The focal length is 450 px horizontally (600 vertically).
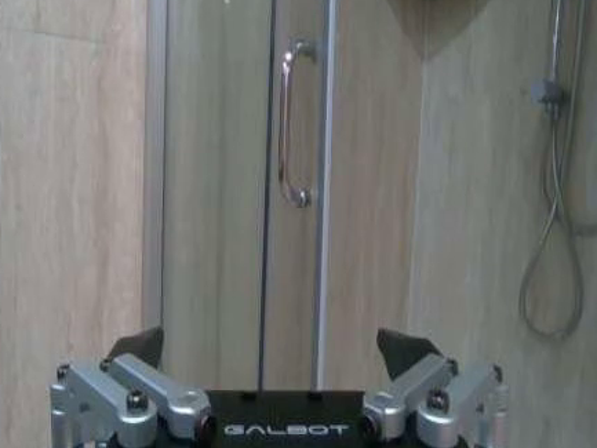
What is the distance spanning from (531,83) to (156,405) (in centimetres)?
119.2

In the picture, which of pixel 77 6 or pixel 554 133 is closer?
pixel 77 6

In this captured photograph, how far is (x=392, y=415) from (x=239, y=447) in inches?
1.73

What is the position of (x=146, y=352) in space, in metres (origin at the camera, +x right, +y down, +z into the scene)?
(-0.060, 0.038, 0.176)

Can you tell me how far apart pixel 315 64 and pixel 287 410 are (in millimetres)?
452

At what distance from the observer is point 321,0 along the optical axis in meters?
0.541

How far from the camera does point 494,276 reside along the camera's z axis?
1197 mm

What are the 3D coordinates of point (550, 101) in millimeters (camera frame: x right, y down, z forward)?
(545, -202, 1032)

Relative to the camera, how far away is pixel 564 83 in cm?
105.7

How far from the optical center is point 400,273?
4.497ft

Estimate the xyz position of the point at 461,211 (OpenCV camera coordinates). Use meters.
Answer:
(0.433, -0.027, 1.262)

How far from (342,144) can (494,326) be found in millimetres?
512

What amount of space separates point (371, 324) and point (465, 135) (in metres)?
0.463

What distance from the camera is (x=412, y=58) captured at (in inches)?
51.73

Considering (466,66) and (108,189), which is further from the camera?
(466,66)

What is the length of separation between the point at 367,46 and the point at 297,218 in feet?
2.454

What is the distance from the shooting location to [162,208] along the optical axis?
0.848 meters

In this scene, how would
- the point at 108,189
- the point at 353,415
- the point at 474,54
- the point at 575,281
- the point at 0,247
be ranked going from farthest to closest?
the point at 474,54
the point at 575,281
the point at 108,189
the point at 0,247
the point at 353,415

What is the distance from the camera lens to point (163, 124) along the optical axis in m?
0.836

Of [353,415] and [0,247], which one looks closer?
[353,415]

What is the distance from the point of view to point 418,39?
4.325ft

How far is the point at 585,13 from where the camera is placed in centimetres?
103.2

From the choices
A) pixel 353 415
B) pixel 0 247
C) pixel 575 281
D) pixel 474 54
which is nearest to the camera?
pixel 353 415
